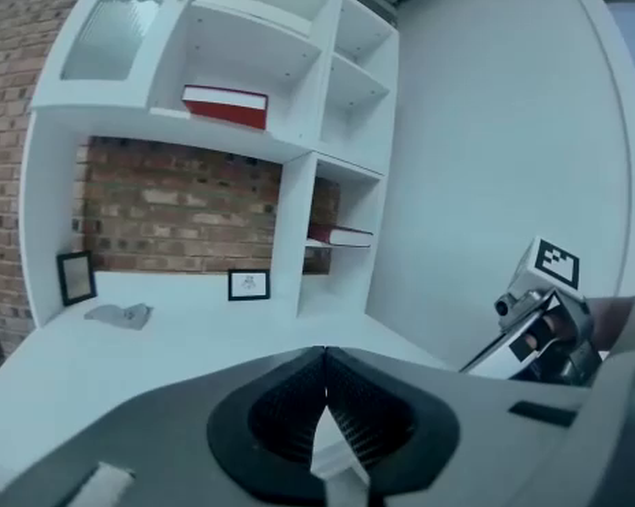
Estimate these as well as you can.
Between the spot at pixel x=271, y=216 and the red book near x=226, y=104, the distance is 0.504 m.
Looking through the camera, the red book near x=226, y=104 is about 0.324 m away.
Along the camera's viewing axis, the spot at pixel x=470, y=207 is 0.692 m out.
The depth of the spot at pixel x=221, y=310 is 0.607 m.
